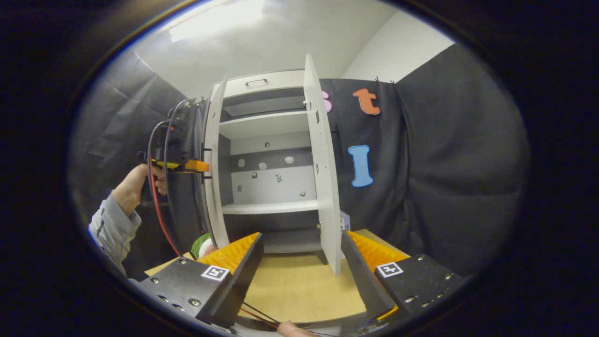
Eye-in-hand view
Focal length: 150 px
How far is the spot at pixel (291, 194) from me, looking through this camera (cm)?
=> 89.3 centimeters, roughly.
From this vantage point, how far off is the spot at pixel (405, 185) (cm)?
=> 91.5 centimeters from the camera.
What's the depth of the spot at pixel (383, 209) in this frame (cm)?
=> 94.6 centimeters from the camera.
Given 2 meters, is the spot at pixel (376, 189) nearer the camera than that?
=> Yes.
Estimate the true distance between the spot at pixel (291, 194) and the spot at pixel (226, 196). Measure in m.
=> Approximately 0.389 meters.
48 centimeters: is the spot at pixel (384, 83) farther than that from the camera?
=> Yes.
